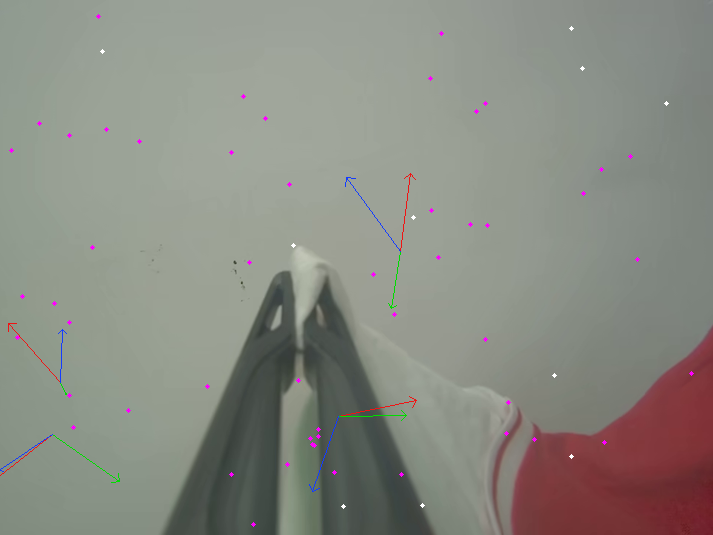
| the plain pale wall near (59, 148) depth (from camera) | 14.3 inches |
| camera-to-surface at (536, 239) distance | 18.7 inches |
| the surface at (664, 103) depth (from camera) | 18.5 inches |
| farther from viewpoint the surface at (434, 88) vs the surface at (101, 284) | The surface at (434, 88) |
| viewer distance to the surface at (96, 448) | 15.3 inches |
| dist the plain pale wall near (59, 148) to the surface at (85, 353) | 9.4 inches |
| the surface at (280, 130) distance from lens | 16.5 inches |
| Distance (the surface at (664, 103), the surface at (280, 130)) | 18.8 inches |
